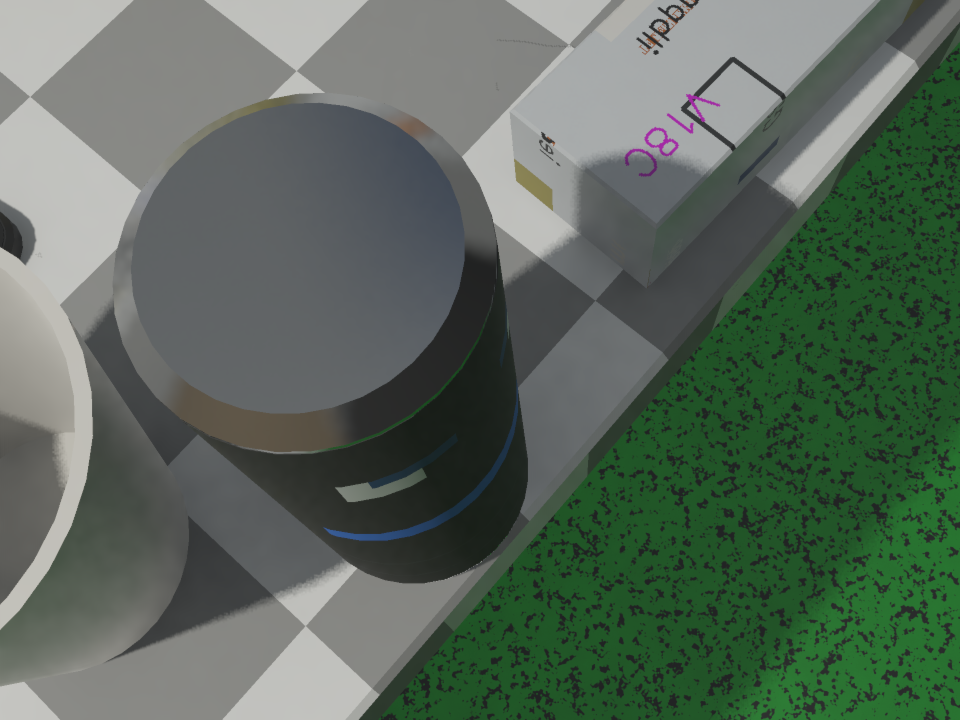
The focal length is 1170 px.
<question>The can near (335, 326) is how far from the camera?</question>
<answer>15.2cm.</answer>
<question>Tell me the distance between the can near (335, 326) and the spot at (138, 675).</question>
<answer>15.6cm.</answer>
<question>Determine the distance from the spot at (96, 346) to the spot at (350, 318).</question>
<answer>16.8cm.</answer>
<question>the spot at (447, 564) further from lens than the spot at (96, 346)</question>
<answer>Nope.</answer>
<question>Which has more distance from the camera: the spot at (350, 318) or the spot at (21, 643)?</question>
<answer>The spot at (21, 643).</answer>
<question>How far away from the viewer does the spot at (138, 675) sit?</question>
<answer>27.2cm.</answer>
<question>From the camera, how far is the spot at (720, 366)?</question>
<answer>106.5cm.</answer>
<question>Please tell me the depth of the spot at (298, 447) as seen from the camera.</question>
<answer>15.1cm.</answer>
